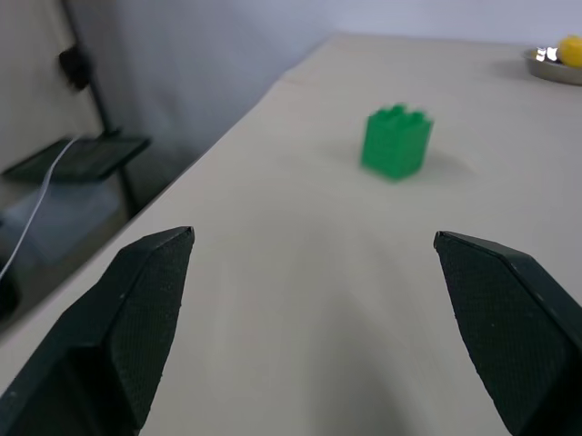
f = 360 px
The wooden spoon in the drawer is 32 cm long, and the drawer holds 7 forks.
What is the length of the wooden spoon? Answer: 32 cm
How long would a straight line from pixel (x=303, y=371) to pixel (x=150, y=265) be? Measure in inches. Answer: 3.5
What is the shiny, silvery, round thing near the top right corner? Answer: It looks like a metal dish or pan, partly out of view.
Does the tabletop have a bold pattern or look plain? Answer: The tabletop looks plain, with no bold pattern.
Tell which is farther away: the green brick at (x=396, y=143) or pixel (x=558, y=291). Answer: green brick at (x=396, y=143)
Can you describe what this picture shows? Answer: A pale tabletop seen between two dark gripper fingers, with a green toy block standing on it and a silvery dish with something yellow at the far right.
